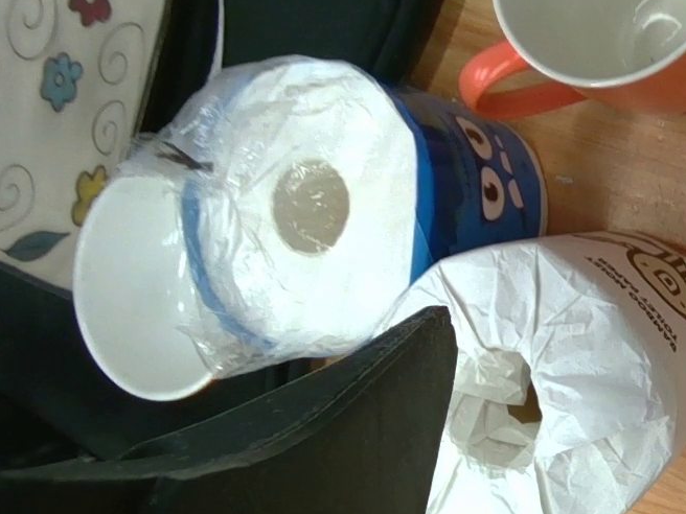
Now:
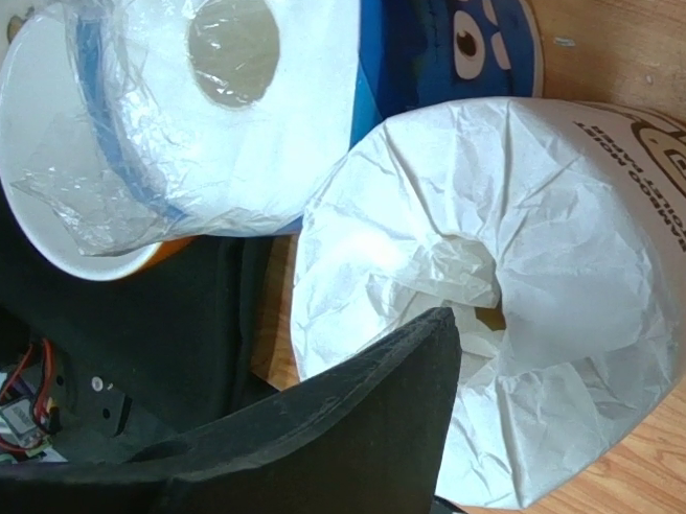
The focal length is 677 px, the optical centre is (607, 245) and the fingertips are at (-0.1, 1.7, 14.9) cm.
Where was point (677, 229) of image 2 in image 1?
[668, 334]
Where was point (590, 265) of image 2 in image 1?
[604, 366]
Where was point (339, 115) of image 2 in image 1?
[400, 259]
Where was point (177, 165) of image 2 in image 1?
[271, 304]
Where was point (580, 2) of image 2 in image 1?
[576, 147]
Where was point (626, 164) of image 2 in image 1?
[626, 287]
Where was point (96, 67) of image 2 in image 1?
[208, 229]
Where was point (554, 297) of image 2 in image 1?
[578, 392]
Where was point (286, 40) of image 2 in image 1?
[354, 202]
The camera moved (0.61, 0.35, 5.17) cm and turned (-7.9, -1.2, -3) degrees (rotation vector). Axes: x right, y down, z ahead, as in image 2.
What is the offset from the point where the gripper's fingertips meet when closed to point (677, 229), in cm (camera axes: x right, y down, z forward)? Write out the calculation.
Match in image 1: (668, 334)
Lens distortion: small
Corrected for the turn = (668, 334) rotated by (7.9, 1.2, 3) degrees = (679, 244)
Shift in y = 244 - 229 = 15 px
Pixels from centre = 244 - 245 = -1 px
Depth = (focal length · move down - pixels from centre · move ahead) / shift = (677 · 0.35 - (-1) · 5.17) / 15 = (236.95 - (-5.17)) / 15 = 242.12 / 15 = 16.1 cm
Right of the camera = (x - centre x) · depth / focal length = (677 - 607) · 16.1 / 677 = 1.7 cm
Down from the camera = (y - centre y) · depth / focal length = (229 - 245) · 16.1 / 677 = -0.4 cm
From the fingertips = (right, down, depth) - fingertips = (1.7, -0.4, 16.1) - (-0.1, 1.7, 14.9) = (1.8, -2.1, 1.2) cm
Would the fingertips close on that exact spot? no
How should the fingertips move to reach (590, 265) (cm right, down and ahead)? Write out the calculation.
Match in image 1: (604, 366)
Lens distortion: small
Corrected for the turn = (604, 366) rotated by (7.9, 1.2, 3) degrees = (614, 271)
Shift in x = 614 - 590 = 24 px
Pixels from centre = 614 - 607 = 7 px
Depth = (focal length · move right - pixels from centre · move ahead) / shift = (677 · 0.61 - 7 · 5.17) / 24 = (412.97 - 36.19) / 24 = 376.78 / 24 = 15.7 cm
Right of the camera = (x - centre x) · depth / focal length = (590 - 607) · 15.7 / 677 = -0.4 cm
Down from the camera = (y - centre y) · depth / focal length = (265 - 245) · 15.7 / 677 = 0.5 cm
From the fingertips = (right, down, depth) - fingertips = (-0.4, 0.5, 15.7) - (-0.1, 1.7, 14.9) = (-0.3, -1.2, 0.8) cm
Would the fingertips close on that exact spot? maybe
